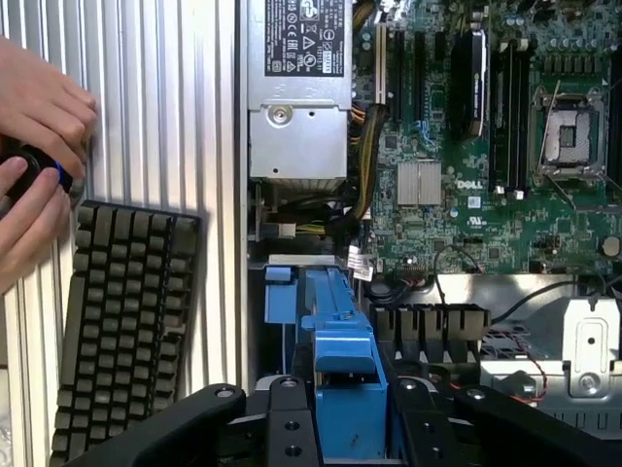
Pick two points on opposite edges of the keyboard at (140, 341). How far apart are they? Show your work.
Physical span ~ 12.2 cm
Edges: (65, 332), (183, 347)
Span in pixels = sqrt((183 - 65)**2 + (347 - 332)**2) = 119 px
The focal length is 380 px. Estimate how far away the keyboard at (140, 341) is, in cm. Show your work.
Distance = focal length * physical span / span in pixels = 380 * 12.2 / 119 = 39.0 cm
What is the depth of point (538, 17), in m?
0.386
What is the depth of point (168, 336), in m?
0.397
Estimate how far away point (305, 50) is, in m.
0.243
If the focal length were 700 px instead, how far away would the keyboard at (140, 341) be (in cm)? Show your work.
Distance = focal length * physical span / span in pixels = 700 * 12.2 / 119 = 71.8 cm
